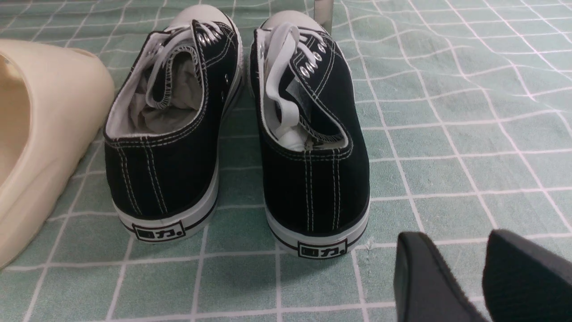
The spot at pixel 533,201 and the spot at pixel 358,241: distance in centimeters? Digits only.
Answer: 11.5
Is the spot at pixel 533,201 at less than 50cm from the camera?
Answer: yes
Which is more close to camera, the spot at pixel 171,216 or the spot at pixel 361,38?
Answer: spot at pixel 171,216
From the camera's point of view, is the spot at pixel 423,48 or the spot at pixel 443,119 farther away?
Answer: spot at pixel 423,48
How far is the spot at pixel 361,236 from where the picture was taken in centimeters? Digits only.
Answer: 26.8
Find the depth of the spot at pixel 358,241. Use centimeters. Digits only.
Answer: 26.6
